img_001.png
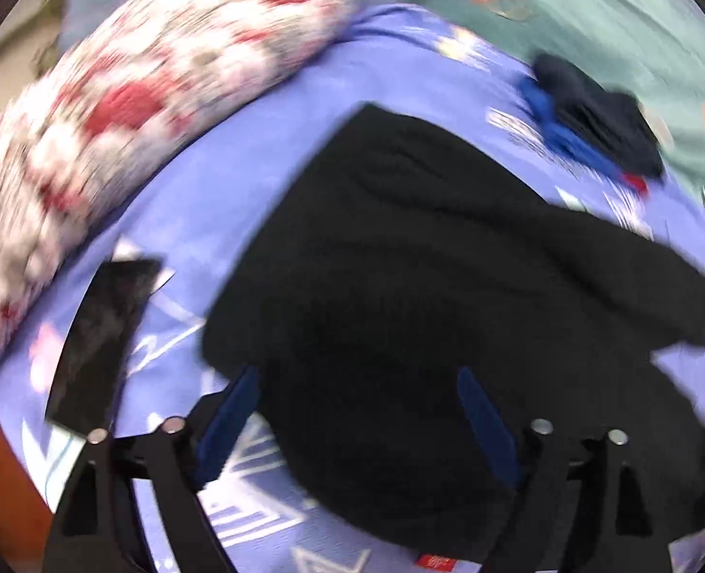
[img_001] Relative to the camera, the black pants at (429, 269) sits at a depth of 16.6 cm.
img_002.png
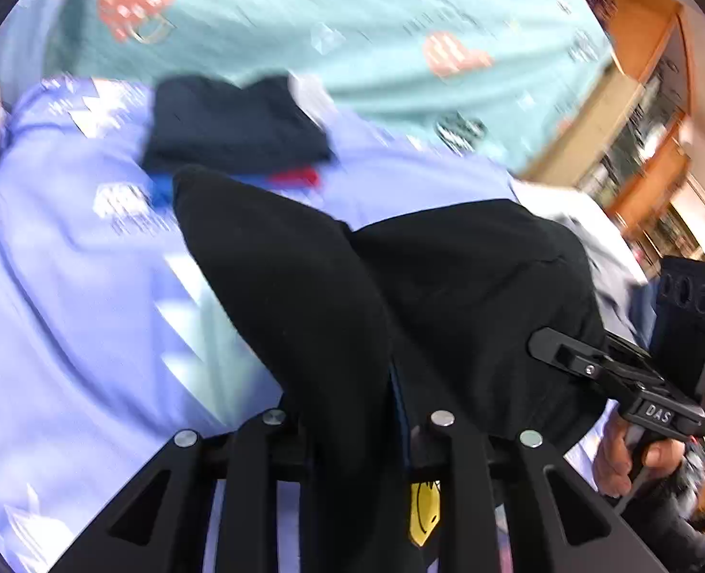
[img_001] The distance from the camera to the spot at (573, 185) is 25.1 cm.
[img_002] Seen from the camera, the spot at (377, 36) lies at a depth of 36.9 cm.
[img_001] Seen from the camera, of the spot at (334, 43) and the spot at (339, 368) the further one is the spot at (334, 43).
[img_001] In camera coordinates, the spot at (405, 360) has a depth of 14.7 cm.
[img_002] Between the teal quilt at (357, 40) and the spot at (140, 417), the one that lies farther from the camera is the teal quilt at (357, 40).
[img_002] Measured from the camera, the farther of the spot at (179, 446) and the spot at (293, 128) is the spot at (293, 128).
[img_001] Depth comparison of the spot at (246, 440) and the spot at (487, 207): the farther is the spot at (487, 207).
